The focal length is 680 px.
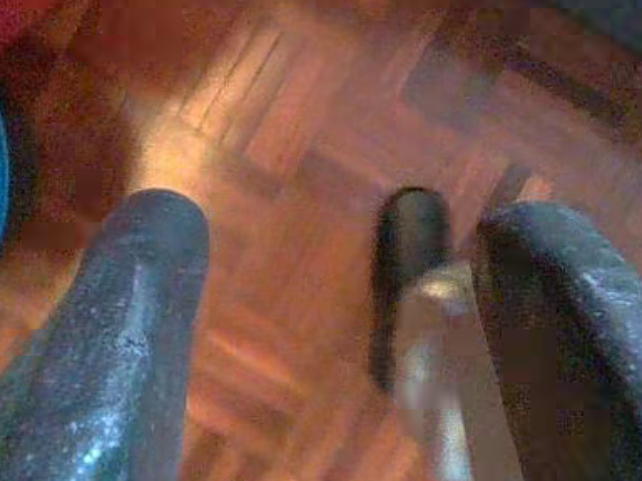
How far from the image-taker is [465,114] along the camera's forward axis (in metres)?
0.637

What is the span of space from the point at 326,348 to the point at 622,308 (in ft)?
1.945

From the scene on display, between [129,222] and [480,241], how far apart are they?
5.3 cm

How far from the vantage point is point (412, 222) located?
2.031 ft

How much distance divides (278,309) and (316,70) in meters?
0.229

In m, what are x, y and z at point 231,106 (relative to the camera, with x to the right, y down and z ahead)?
(-0.084, -0.126, 0.618)

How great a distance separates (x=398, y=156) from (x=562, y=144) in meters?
0.158

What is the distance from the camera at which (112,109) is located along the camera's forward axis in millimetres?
610

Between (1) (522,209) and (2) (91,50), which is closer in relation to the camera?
(1) (522,209)

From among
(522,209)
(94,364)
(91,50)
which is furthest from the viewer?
(91,50)

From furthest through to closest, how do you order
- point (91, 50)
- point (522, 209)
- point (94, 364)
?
1. point (91, 50)
2. point (522, 209)
3. point (94, 364)

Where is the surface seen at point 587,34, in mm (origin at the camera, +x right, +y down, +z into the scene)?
(251, -195, 632)

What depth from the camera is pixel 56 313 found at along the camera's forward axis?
68 mm

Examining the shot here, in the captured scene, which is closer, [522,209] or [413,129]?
[522,209]

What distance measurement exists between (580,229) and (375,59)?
56.0 centimetres

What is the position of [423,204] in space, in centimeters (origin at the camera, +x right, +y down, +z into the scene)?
(9.3, -3.4, 62.4)

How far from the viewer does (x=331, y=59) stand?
2.031 ft

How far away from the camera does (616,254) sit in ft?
0.272

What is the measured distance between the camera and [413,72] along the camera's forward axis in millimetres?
627

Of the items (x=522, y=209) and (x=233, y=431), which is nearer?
(x=522, y=209)

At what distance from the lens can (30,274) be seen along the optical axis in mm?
623

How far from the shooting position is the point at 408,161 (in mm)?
639

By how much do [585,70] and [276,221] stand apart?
12.86 inches
